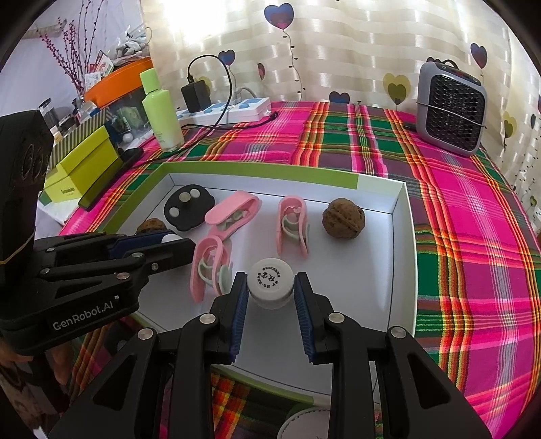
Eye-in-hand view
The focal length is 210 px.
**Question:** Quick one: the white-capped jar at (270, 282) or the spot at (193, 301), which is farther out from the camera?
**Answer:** the spot at (193, 301)

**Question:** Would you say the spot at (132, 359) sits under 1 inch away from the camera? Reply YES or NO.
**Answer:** NO

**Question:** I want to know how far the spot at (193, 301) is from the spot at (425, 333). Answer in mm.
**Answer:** About 158 millimeters apart.

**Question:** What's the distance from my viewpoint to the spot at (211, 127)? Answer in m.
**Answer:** Roughly 0.315 meters.

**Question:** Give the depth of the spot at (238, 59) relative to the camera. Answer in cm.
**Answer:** About 38.7 centimeters from the camera.

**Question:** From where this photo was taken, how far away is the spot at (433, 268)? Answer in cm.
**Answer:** It's roughly 11.6 centimeters from the lens.

